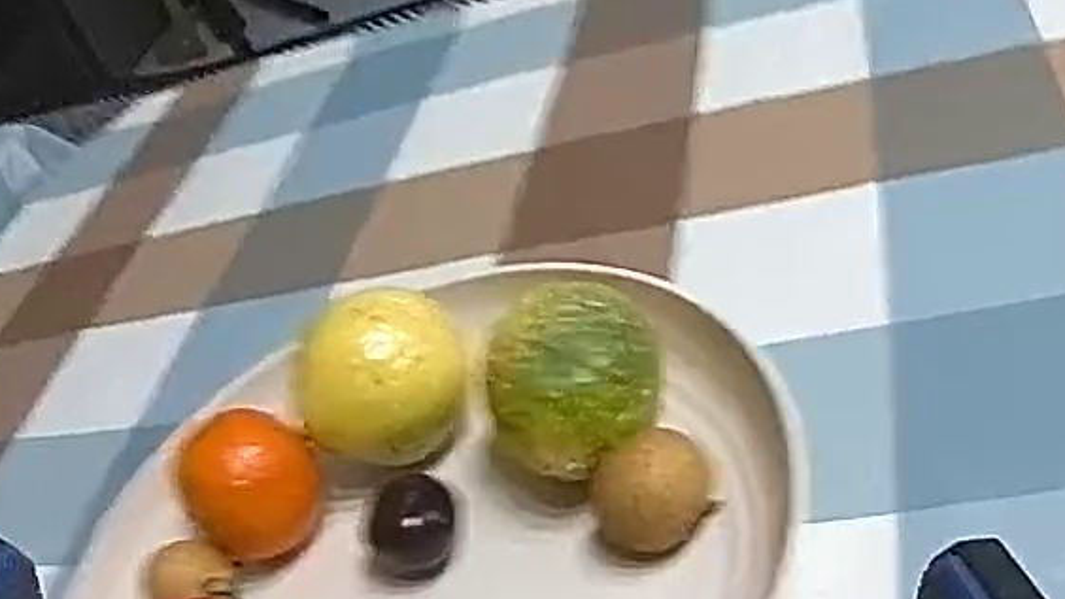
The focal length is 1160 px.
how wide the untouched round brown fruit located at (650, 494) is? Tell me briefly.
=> The untouched round brown fruit located at (650, 494): about 0.029 meters.
